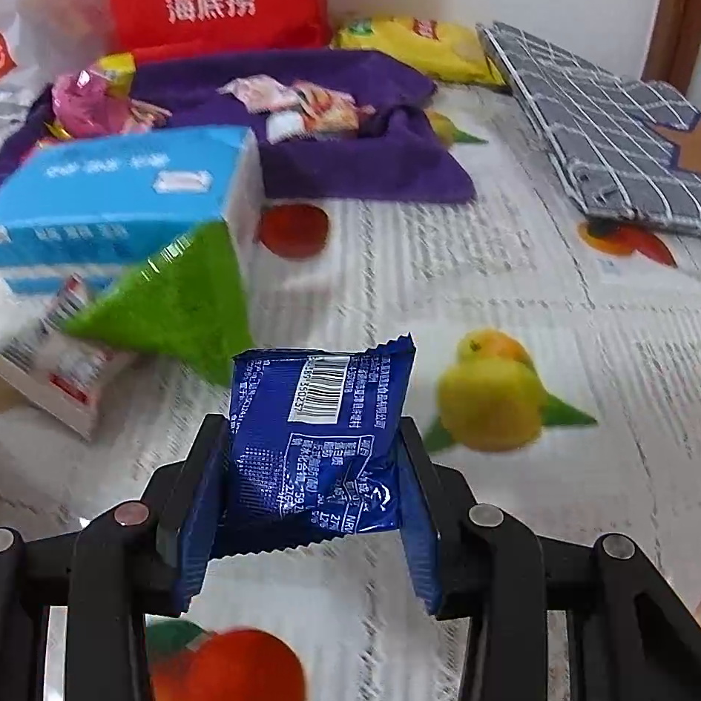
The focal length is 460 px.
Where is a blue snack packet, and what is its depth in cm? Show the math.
Pixel: (323, 439)
Opposite edges: (231, 440), (396, 452)
Apparent size = √((396 - 231)² + (452 - 440)²) = 165 px
True size ≈ 4.0 cm
Distance from the camera = focal length × true size / apparent size = 460 × 4.0 / 165 = 11.2 cm
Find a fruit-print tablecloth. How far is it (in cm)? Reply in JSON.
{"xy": [671, 402], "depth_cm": 17.4}
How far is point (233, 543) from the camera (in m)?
0.096
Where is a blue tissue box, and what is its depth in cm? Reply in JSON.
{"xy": [122, 202], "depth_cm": 20.1}
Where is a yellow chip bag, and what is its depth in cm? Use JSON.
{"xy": [419, 46], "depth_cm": 40.6}
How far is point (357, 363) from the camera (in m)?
0.115
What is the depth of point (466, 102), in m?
0.379
